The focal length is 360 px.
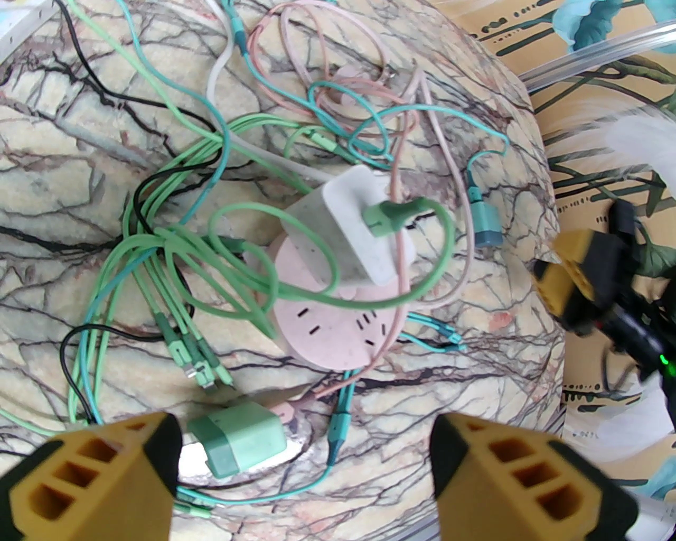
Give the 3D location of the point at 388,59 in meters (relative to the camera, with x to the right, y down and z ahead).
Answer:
(0.087, -0.216, 0.326)

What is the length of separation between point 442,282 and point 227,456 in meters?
0.25

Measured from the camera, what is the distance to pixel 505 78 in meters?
0.52

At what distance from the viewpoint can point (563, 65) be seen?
0.52 metres

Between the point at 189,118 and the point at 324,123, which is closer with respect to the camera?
the point at 189,118

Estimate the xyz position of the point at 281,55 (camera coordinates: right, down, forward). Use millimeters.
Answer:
(-22, -168, 253)

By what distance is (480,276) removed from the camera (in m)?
0.35

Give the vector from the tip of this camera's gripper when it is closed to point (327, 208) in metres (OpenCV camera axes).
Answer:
(0.013, -0.068, 0.059)

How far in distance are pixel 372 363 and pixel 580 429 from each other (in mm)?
646

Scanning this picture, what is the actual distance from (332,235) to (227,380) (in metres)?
0.11

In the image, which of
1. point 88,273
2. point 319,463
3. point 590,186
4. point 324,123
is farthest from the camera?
point 590,186

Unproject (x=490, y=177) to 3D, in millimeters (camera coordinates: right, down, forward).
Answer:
(234, -107, 399)

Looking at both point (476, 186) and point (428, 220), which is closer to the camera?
point (428, 220)

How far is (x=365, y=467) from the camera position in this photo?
245 millimetres

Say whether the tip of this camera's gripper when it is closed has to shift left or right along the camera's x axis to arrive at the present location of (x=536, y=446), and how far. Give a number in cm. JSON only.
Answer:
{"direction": "right", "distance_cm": 5.9}

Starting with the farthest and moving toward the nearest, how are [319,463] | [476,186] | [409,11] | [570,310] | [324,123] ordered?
[409,11] > [476,186] > [570,310] > [324,123] > [319,463]

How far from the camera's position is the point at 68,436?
6.4 cm

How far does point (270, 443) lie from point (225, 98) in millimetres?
221

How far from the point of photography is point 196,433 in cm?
16.2

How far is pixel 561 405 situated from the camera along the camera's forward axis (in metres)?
0.51

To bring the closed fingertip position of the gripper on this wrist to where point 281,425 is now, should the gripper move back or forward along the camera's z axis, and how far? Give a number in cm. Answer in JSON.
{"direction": "forward", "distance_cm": 8.4}

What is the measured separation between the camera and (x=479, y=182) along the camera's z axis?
38.1 centimetres

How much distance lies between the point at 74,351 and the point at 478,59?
2.138 feet

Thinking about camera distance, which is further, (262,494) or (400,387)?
(400,387)

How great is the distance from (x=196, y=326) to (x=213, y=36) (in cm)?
21.3

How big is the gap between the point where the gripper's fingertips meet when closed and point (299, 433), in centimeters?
14.8

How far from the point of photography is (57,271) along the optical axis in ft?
0.51
